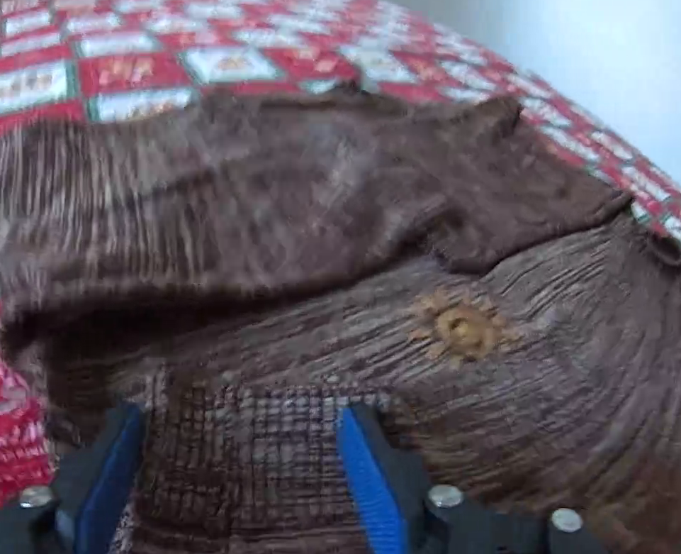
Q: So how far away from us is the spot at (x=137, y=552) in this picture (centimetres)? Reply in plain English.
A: That's 8.1cm.
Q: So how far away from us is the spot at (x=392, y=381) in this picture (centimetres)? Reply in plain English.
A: That's 15.6cm.
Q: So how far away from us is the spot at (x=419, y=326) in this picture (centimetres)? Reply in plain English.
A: That's 17.9cm.
